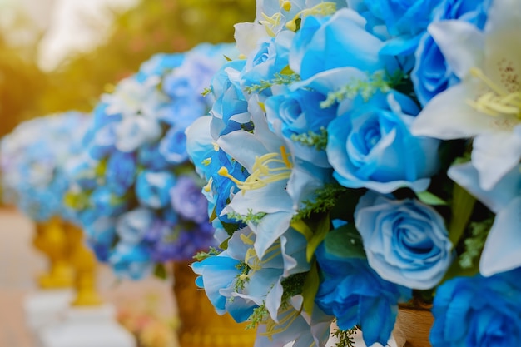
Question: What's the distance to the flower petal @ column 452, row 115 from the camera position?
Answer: ~87.2 centimeters.

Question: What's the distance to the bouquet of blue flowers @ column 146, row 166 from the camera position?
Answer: ~211.7 centimeters.

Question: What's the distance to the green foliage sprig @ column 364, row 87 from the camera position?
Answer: ~90.8 centimeters.

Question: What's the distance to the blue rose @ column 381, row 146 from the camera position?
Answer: ~89.0 centimeters.

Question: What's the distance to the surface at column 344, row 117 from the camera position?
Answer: ~93.0 centimeters.

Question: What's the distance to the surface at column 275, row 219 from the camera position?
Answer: ~96.8 centimeters.

